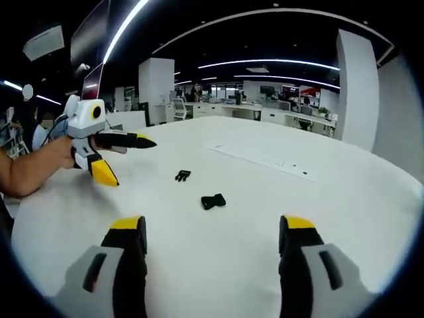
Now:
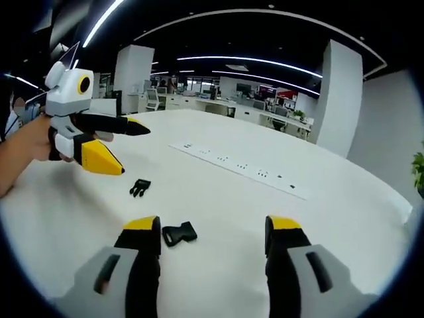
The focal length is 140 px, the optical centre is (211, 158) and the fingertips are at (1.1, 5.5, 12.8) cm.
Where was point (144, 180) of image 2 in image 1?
[185, 171]
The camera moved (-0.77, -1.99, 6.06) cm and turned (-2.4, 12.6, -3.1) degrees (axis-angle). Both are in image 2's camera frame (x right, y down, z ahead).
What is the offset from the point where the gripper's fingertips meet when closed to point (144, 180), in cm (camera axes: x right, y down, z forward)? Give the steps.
In image 1: (185, 171)
Lens distortion: too large to triangulate
Depth: about 18.0 cm
Right of the camera: about -9.6 cm
Down from the camera: about 3.2 cm
Offset = (right, down, depth) - fingertips = (-9.6, 3.2, 18.0) - (1.1, 5.5, 12.8) = (-10.7, -2.3, 5.2) cm
Between the fingers? no
